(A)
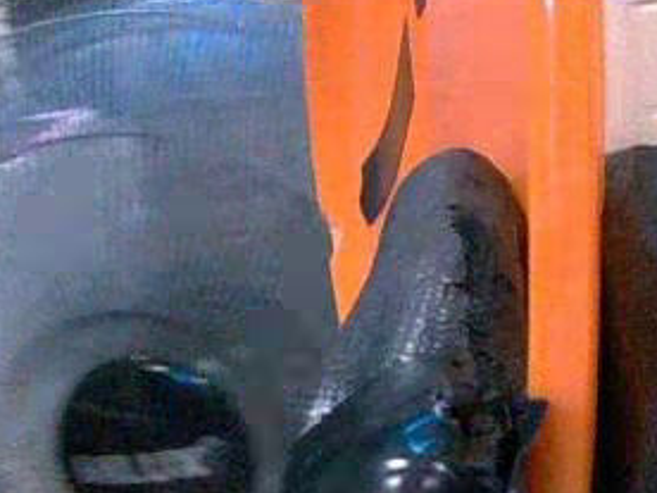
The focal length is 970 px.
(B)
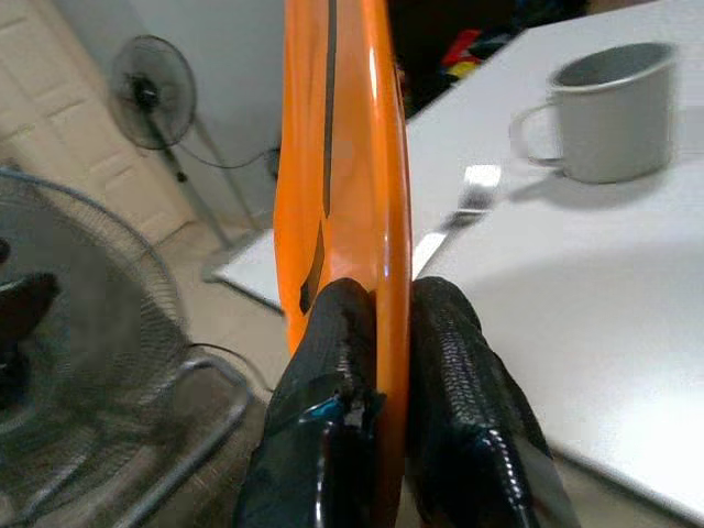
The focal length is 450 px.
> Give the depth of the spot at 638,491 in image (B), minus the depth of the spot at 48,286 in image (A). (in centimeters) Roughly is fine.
-24
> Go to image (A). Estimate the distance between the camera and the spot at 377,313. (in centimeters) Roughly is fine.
7
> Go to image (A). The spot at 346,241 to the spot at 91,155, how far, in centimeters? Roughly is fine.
25
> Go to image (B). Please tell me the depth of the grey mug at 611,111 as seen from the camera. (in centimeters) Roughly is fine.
31
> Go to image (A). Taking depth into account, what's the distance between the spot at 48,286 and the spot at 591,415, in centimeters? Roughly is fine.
39
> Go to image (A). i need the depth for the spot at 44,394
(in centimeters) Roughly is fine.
44
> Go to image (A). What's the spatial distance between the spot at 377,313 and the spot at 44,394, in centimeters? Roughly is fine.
40
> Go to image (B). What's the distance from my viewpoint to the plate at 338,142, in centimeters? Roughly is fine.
12
